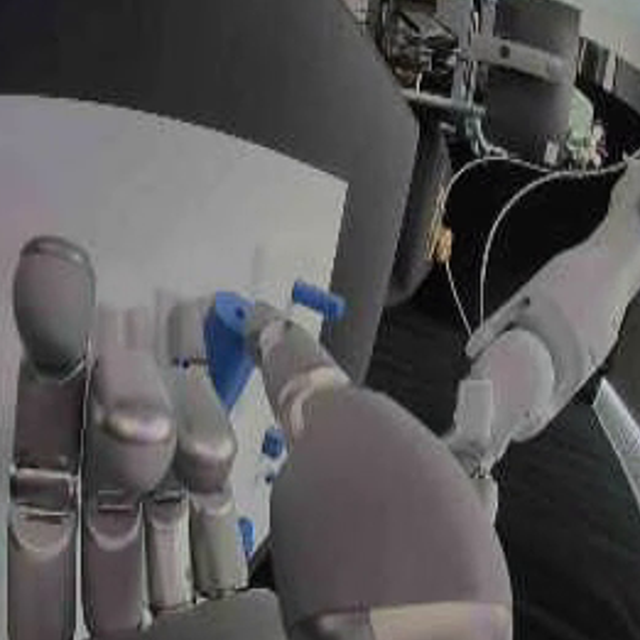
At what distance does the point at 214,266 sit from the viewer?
18.6 cm

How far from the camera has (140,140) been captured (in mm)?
122

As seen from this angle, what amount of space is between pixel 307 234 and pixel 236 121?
12.1cm

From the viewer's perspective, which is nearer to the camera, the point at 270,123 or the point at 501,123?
the point at 270,123

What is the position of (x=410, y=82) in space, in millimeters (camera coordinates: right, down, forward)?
(391, -773, 1248)

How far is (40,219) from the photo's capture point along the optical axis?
0.289 feet

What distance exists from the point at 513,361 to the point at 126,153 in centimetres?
35.6

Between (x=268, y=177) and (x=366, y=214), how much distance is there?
0.256 metres

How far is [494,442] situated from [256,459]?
9.79 inches

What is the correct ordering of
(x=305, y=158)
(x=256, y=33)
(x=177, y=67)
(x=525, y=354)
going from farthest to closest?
1. (x=525, y=354)
2. (x=305, y=158)
3. (x=256, y=33)
4. (x=177, y=67)

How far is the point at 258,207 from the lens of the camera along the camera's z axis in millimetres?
213

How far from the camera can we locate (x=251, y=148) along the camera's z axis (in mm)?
192

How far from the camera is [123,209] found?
12.2 cm

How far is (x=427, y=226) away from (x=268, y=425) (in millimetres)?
1419

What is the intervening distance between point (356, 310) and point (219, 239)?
366 mm

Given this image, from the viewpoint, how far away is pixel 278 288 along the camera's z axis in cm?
26.3

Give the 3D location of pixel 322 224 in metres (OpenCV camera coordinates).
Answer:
(0.004, -0.073, 0.316)

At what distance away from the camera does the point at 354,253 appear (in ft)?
1.444

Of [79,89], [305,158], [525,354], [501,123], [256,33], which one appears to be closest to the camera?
[79,89]

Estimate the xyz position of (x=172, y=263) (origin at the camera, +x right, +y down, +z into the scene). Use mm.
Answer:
(-72, -25, 156)

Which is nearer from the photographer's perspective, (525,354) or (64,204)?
(64,204)

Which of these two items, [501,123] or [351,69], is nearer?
[351,69]

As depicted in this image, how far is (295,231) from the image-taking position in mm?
268
